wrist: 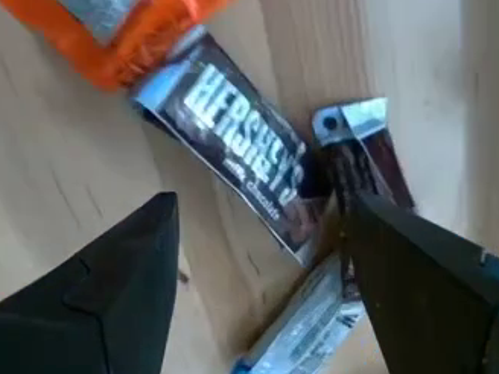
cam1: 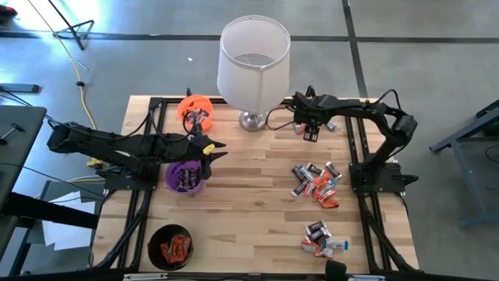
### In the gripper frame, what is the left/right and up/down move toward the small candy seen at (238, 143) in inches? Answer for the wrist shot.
Left by 0.3 inches; up by 0.1 inches

